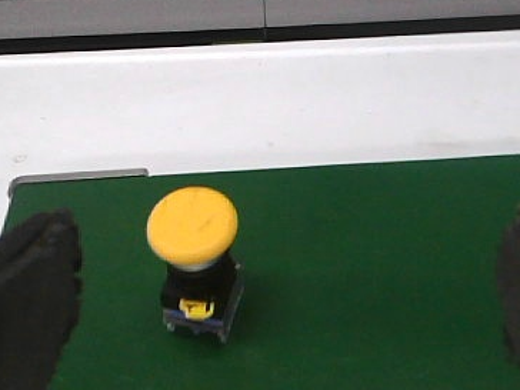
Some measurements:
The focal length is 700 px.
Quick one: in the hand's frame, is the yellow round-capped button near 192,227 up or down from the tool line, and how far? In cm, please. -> down 8.6 cm
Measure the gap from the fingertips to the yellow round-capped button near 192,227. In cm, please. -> approx 19.1 cm
